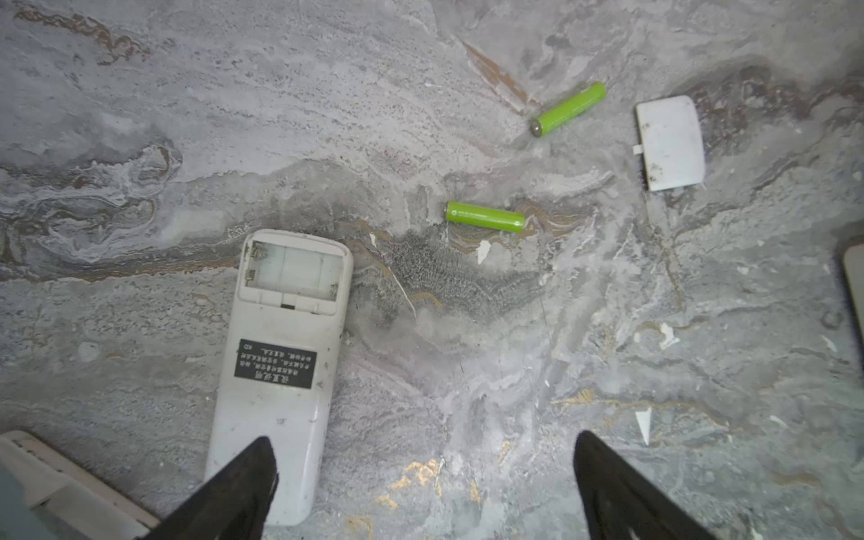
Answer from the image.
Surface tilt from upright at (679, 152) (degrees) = 85
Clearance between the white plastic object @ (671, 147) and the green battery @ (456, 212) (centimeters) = 7.9
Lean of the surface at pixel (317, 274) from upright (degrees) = 86
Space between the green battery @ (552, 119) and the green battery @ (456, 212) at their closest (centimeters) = 4.4
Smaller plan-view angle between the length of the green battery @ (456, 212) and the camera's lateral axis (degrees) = 8
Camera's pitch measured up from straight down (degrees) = 6
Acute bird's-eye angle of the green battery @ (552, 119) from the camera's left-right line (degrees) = 29
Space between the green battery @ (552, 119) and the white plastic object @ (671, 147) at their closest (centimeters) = 2.5
